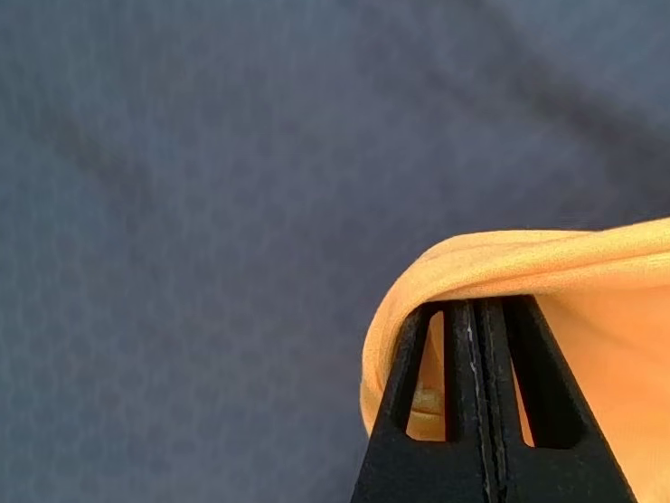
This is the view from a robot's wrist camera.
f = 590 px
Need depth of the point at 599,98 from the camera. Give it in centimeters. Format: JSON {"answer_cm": 14.0}
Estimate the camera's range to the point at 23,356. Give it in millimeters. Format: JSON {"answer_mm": 167}
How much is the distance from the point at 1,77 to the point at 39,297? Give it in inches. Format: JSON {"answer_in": 2.3}
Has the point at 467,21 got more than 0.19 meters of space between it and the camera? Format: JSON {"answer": false}
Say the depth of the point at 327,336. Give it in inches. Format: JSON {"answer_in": 6.0}
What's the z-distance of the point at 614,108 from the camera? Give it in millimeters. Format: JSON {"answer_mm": 139}
